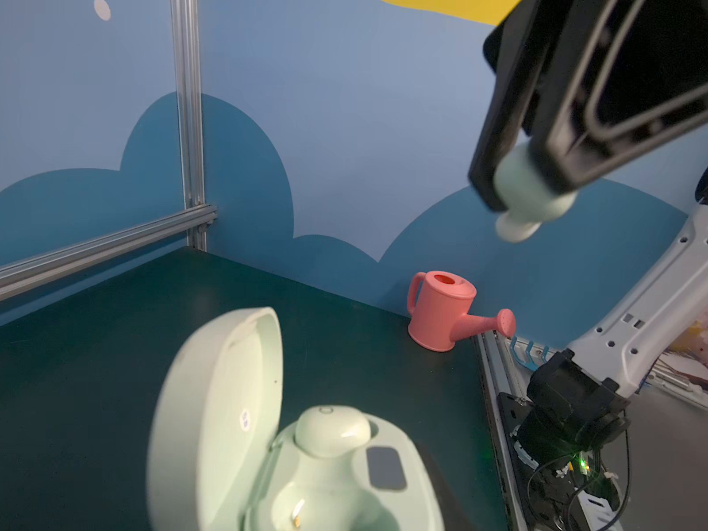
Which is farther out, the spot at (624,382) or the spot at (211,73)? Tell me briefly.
Looks like the spot at (211,73).

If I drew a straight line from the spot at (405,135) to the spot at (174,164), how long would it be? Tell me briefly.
Approximately 18.4 inches.

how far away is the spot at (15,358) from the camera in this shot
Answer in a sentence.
I'd say 13.6 inches.

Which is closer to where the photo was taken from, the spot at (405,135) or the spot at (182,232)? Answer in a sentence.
It's the spot at (405,135).

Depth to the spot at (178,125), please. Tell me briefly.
Roughly 23.7 inches from the viewpoint.

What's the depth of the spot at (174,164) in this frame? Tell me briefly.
Depth: 24.1 inches.

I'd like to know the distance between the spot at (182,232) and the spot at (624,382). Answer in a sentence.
That's roughly 30.8 inches.

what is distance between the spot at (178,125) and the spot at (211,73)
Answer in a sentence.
My estimate is 4.5 inches.

